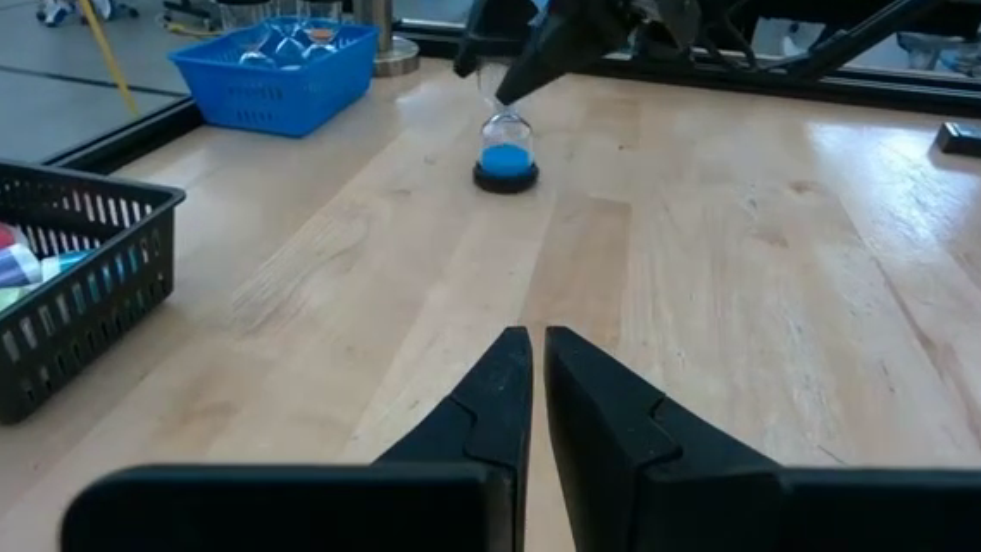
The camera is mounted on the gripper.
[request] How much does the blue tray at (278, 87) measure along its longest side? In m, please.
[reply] 0.158 m
